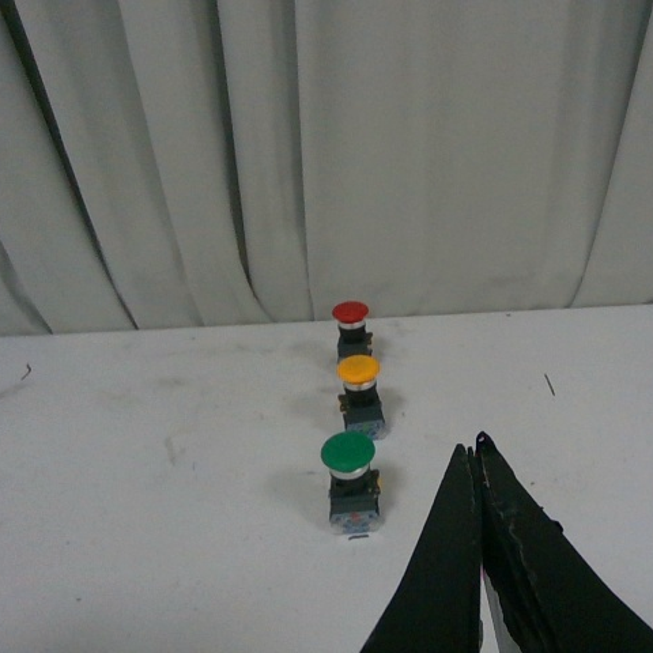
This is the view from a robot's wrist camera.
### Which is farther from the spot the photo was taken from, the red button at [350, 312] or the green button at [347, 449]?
The red button

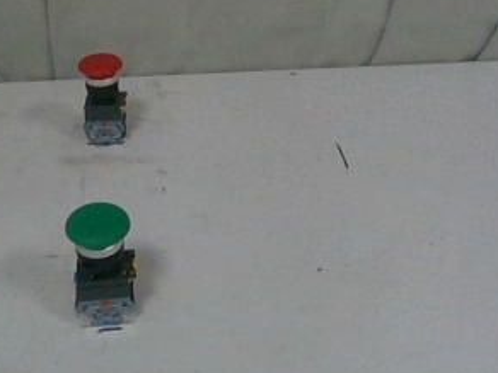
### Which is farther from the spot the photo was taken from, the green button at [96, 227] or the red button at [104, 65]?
The red button

